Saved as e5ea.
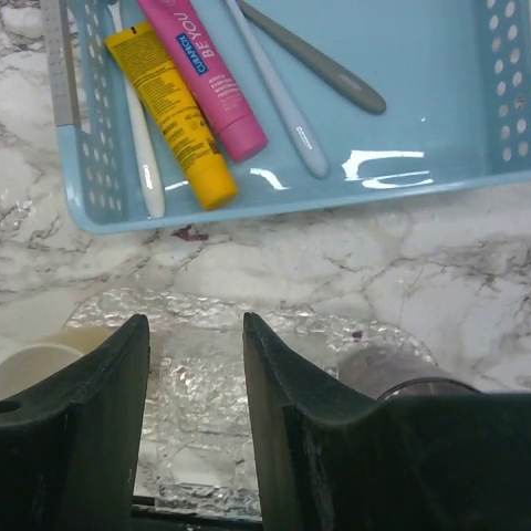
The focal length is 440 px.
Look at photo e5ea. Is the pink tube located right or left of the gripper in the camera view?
left
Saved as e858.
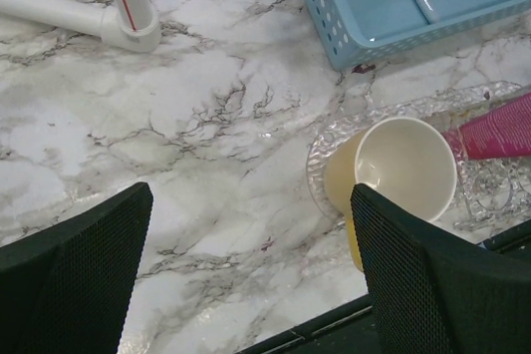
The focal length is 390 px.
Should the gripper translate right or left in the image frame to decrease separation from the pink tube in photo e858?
right
